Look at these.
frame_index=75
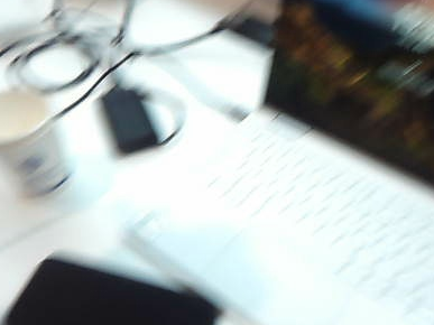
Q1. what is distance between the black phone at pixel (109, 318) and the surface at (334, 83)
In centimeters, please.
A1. About 30.1cm.

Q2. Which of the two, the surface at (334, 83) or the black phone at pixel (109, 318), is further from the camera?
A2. The surface at (334, 83).

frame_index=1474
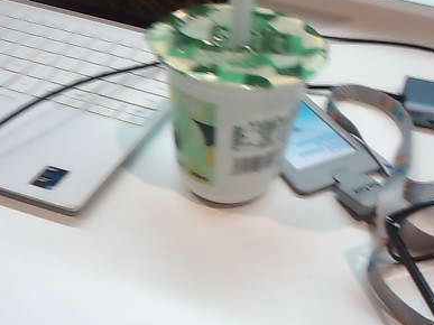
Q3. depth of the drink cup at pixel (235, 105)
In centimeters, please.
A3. About 24.1cm.

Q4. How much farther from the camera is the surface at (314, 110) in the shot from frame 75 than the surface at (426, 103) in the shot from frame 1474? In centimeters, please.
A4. 16.1cm.

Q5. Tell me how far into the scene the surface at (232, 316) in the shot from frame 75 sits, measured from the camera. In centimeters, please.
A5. About 41.7cm.

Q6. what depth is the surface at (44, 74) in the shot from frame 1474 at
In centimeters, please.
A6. About 38.9cm.

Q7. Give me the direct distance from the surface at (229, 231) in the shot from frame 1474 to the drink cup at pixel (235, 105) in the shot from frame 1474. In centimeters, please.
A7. About 8.0cm.

